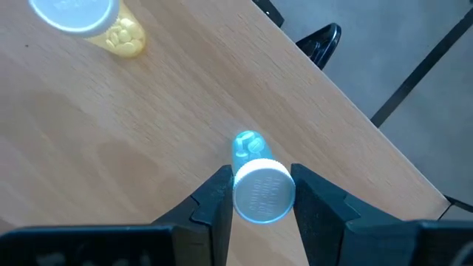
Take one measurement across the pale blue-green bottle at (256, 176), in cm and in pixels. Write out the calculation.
Real size ≈ 2.2 cm
Edge pixels: (234, 177), (290, 176)
Size in the image = √((290 - 234)² + (177 - 176)²) = 56 px
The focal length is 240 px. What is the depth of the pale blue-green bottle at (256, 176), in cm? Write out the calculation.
Distance = focal length · real size / size in the image = 240 · 2.2 / 56 = 9.4 cm
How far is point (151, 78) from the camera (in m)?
0.148
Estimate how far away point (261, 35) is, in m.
0.158
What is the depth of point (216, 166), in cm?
16.3
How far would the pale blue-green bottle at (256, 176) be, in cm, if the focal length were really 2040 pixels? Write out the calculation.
Distance = focal length · real size / size in the image = 2040 · 2.2 / 56 = 80.1 cm
